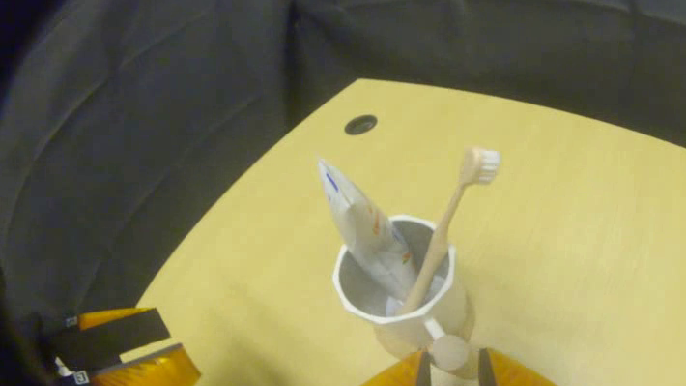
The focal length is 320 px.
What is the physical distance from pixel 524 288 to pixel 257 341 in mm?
265

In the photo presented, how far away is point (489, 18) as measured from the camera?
0.39 metres

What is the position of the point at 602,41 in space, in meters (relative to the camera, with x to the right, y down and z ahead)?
(0.309, -0.252, 0.273)

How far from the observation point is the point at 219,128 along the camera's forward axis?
0.89m

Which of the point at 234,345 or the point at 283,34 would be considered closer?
the point at 234,345

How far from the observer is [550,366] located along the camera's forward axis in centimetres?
15.8

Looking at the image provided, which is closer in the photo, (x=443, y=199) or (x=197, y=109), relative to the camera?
(x=443, y=199)

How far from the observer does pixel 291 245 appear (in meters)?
0.35

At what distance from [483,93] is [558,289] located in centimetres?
41.9

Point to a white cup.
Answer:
(402, 311)

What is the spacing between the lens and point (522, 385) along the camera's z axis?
0.264 feet

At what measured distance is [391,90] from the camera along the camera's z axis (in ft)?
1.72

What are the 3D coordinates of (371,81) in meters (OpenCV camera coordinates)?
(0.042, -0.244, 0.584)

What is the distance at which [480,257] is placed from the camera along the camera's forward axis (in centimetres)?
24.8

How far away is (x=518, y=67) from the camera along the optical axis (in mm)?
408

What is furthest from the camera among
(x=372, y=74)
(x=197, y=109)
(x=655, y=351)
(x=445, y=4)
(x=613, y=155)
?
(x=197, y=109)

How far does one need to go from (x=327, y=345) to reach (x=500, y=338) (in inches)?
5.89

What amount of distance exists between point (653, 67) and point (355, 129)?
0.44 metres
